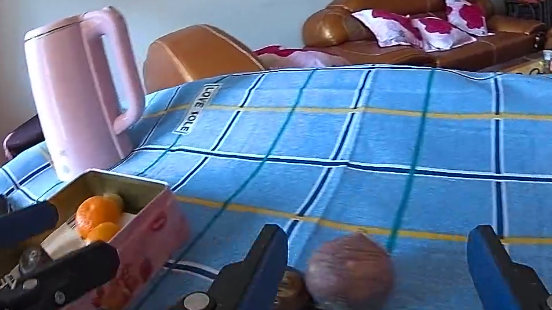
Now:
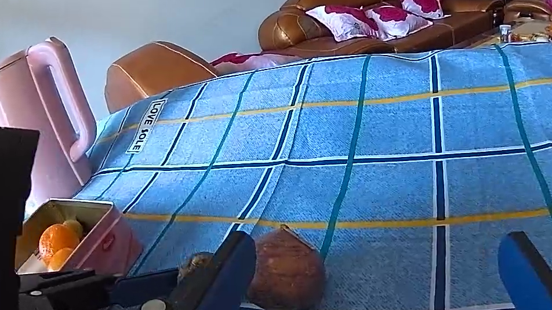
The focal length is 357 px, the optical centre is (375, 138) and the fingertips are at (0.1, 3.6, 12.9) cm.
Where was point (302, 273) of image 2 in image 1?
[377, 278]
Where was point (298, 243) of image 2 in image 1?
[375, 248]
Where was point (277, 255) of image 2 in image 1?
[356, 258]
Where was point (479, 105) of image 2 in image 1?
[537, 132]
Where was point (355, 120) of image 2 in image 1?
[418, 131]
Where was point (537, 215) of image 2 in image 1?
out of view
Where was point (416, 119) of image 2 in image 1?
[477, 138]
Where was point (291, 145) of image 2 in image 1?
[353, 147]
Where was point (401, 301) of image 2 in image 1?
out of view
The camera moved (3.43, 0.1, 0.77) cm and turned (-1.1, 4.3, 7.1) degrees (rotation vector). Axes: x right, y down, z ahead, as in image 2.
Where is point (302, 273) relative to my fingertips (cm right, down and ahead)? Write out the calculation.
Same point in image 1: (377, 278)
Lens distortion: too large to triangulate
Depth ≈ 17.1 cm
Right of the camera ≈ -3.7 cm
Down from the camera ≈ 6.9 cm
Offset = (right, down, depth) - fingertips = (-3.7, 6.9, 17.1) - (0.1, 3.6, 12.9) = (-3.8, 3.3, 4.2) cm
Between the fingers? no
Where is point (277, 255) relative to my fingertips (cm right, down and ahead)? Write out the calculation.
Same point in image 1: (356, 258)
Lens distortion: too large to triangulate
Depth ≈ 17.1 cm
Right of the camera ≈ -5.0 cm
Down from the camera ≈ 6.0 cm
Offset = (right, down, depth) - fingertips = (-5.0, 6.0, 17.1) - (0.1, 3.6, 12.9) = (-5.1, 2.4, 4.2) cm
Between the fingers? no
